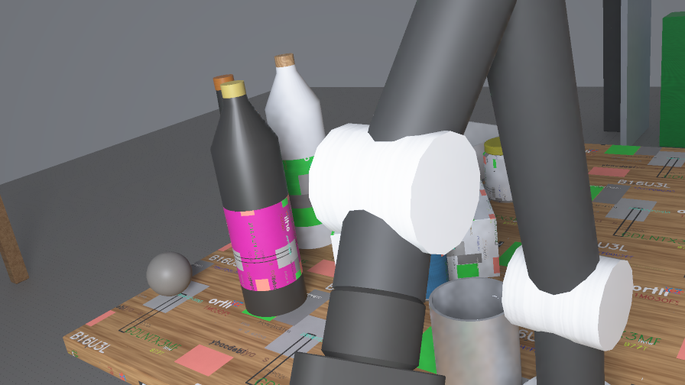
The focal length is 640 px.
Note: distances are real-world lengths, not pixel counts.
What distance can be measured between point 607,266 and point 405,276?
0.21 metres

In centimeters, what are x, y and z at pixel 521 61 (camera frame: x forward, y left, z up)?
(40.2, -11.3, 8.3)

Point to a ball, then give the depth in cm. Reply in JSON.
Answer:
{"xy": [169, 273], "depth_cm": 92.1}

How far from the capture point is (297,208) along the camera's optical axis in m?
1.02

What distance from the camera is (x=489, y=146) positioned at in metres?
1.09

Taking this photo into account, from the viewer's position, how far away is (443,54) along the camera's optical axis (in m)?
0.37

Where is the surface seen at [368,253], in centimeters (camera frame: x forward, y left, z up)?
(36.7, -1.5, -3.6)

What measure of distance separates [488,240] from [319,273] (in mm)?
260

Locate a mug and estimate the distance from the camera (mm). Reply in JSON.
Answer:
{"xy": [475, 339], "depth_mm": 582}

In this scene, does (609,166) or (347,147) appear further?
(609,166)

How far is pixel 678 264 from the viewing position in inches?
32.68

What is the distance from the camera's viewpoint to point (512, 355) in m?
0.60

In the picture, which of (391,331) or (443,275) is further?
(443,275)

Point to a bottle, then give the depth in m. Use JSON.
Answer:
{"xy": [257, 207], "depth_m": 0.803}

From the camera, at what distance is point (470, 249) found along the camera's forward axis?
85.7 cm

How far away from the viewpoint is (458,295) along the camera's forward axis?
0.66 metres

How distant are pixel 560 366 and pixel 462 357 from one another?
95mm

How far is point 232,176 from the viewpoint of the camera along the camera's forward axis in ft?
2.59

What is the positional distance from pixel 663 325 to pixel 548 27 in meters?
0.47

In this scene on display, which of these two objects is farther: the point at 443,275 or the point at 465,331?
the point at 443,275
